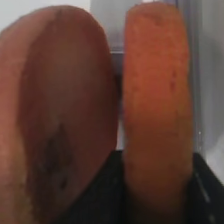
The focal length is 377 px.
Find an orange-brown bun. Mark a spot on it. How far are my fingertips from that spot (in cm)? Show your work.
Where the fingertips would meet: at (156, 167), depth ~ 12.1 cm
Orange-brown bun: at (157, 82), depth ~ 9.3 cm
Forward = object depth - fingertip depth = 9.3 - 12.1 = -2.8 cm
Right of the fingertips ~ 0.0 cm
Down from the fingertips ~ -2.7 cm
Total distance = sqrt(forward**2 + right**2 + down**2) = sqrt((-2.8)**2 + 0.0**2 + (-2.7)**2) = 3.9 cm
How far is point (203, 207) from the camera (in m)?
0.084
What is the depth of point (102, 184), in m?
0.094
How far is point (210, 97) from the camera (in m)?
0.188
